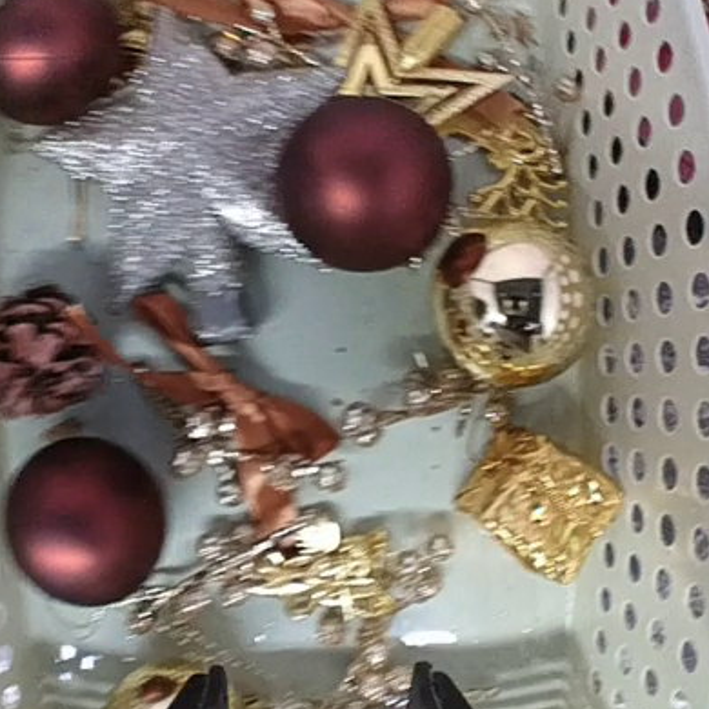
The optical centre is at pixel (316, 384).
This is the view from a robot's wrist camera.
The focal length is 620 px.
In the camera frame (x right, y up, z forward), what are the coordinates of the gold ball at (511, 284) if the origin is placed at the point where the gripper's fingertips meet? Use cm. (5.1, 7.8, 6.2)
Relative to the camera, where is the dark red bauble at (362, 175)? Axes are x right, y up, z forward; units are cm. (1.1, 5.1, 14.6)
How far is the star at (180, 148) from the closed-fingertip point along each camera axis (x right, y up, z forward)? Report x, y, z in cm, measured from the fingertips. (-4.1, 12.2, 8.0)
